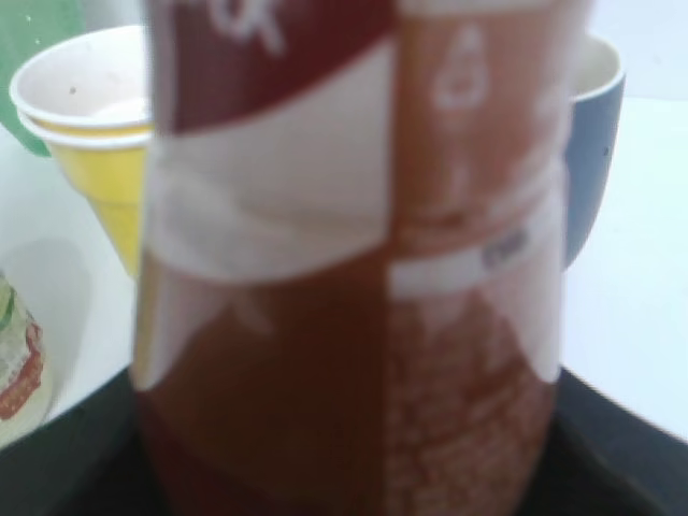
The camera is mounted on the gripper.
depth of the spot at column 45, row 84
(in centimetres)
Around 17 centimetres
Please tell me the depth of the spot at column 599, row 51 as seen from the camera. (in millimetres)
Around 181 millimetres
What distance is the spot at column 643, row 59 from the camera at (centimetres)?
Around 30 centimetres
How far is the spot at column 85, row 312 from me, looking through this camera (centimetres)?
Around 20 centimetres
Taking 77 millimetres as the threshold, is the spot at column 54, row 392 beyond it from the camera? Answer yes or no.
Yes
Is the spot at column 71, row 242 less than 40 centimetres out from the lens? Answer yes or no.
Yes
